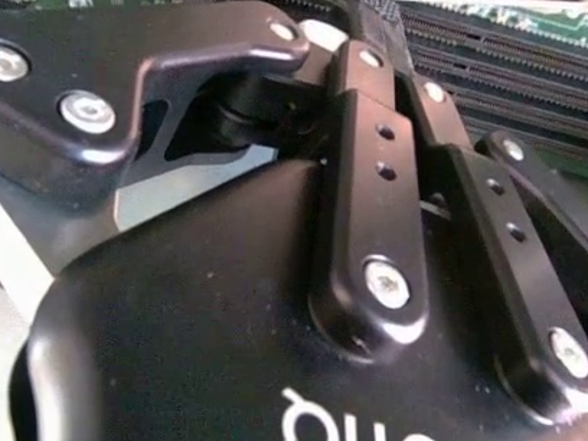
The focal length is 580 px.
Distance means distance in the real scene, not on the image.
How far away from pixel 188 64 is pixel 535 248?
57mm

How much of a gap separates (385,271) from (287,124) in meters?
0.049

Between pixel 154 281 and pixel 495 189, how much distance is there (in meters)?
0.057

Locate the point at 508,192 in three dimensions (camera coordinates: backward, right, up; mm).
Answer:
(-90, 34, 4)

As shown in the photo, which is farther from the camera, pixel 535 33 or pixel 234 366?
pixel 535 33

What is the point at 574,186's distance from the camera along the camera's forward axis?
0.185m

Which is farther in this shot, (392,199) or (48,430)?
(392,199)

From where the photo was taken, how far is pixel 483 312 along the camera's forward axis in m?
0.074

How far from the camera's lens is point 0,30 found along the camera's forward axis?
7.1cm

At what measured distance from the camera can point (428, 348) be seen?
6.6 centimetres

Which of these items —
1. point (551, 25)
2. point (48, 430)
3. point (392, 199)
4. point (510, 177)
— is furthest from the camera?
point (551, 25)

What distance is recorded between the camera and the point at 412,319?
0.062m

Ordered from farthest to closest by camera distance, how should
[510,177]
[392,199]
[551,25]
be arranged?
[551,25] > [510,177] > [392,199]

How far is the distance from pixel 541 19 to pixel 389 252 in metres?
0.111

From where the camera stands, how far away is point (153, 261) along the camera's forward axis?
6.1cm

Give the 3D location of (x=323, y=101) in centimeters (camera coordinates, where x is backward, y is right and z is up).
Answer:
(-10.2, 0.5, 2.1)

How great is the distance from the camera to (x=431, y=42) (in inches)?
6.18

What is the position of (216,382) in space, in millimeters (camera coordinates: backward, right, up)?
(-53, -7, -15)

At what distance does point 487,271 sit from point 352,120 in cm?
2.9

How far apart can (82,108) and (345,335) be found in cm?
4.1

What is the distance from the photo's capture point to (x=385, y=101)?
0.100m

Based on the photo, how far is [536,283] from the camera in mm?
74

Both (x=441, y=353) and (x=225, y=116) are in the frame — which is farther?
(x=225, y=116)
